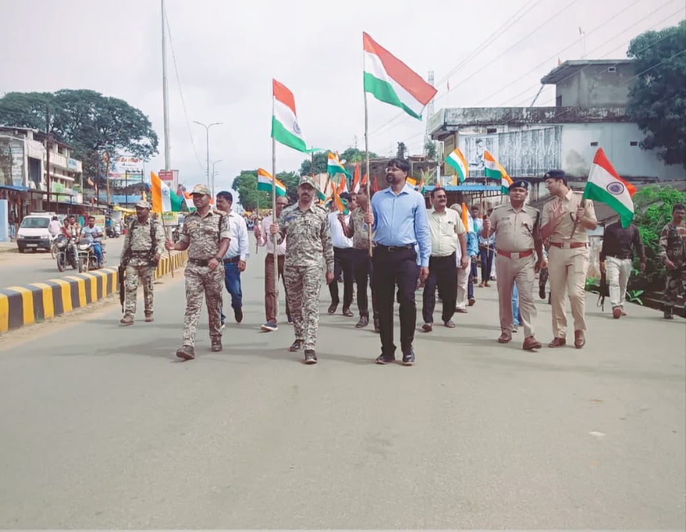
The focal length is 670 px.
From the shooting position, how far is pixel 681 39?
34625 millimetres

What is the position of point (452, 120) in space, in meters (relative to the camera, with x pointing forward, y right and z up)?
(41.16, 6.66, 8.91)

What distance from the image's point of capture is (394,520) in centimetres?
317

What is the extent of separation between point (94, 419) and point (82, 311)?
680 cm

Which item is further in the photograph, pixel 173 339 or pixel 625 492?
pixel 173 339

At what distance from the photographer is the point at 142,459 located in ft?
12.6

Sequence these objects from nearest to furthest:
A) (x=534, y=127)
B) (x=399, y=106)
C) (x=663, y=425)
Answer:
(x=663, y=425) → (x=399, y=106) → (x=534, y=127)

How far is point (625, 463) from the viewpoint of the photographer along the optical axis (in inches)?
159

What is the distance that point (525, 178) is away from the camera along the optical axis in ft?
135

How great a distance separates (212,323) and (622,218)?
16.9 ft

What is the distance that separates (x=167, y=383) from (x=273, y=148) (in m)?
3.62

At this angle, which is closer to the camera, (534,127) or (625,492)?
(625,492)

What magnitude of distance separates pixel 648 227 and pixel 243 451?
1214cm

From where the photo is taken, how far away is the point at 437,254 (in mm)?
9023

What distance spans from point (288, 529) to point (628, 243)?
8644mm

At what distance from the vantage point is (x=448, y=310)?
356 inches

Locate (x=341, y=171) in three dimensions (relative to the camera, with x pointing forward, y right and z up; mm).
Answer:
(17625, -52, 2474)

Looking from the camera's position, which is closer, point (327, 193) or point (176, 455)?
point (176, 455)

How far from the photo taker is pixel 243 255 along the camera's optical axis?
8680 millimetres

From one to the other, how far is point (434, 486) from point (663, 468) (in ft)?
4.93

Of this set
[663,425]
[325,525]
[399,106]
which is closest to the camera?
[325,525]

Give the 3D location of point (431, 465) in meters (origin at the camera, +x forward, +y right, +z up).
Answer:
(3.86, 0.51, -1.14)

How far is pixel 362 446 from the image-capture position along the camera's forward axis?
4145 mm
